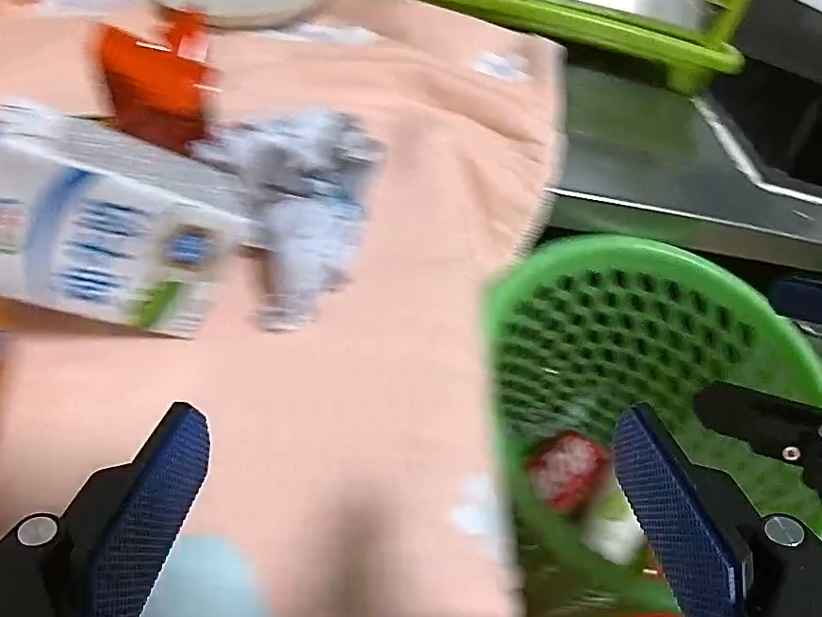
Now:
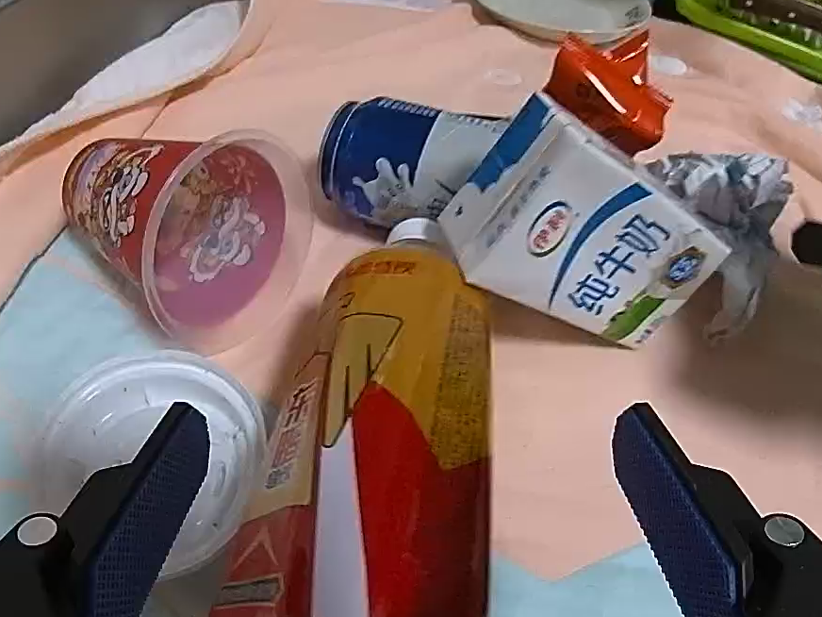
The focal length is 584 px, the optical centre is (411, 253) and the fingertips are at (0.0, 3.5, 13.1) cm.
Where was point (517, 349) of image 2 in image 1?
[70, 348]
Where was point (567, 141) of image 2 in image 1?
out of view
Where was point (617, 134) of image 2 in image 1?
[148, 116]
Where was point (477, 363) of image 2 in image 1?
out of view
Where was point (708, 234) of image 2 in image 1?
[207, 208]
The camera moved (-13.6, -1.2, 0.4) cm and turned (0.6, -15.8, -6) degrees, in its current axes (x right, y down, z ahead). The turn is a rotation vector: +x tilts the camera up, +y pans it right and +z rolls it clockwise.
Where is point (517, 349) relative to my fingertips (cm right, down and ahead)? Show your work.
In image 1: (70, 348)
Lens distortion: too large to triangulate
Depth by eye ≈ 25.3 cm
Right of the camera = (x − centre x) × depth ÷ focal length = (517 − 411) × 25.3 ÷ 584 = 4.6 cm
Down from the camera = (y − centre y) × depth ÷ focal length = (349 − 253) × 25.3 ÷ 584 = 4.2 cm
Offset = (right, down, depth) − fingertips = (4.6, 4.2, 25.3) − (0.0, 3.5, 13.1) = (4.6, 0.7, 12.2) cm
Is that point where the fingertips would close? no
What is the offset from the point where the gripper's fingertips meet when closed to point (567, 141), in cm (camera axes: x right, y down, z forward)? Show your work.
In image 1: out of view, so can't triangulate
Depth by eye ≈ 17.9 cm
Right of the camera ≈ 5.0 cm
Down from the camera ≈ -3.6 cm
Offset = (right, down, depth) − fingertips = (5.0, -3.6, 17.9) − (0.0, 3.5, 13.1) = (5.0, -7.1, 4.8) cm
Is that point where the fingertips would close? no
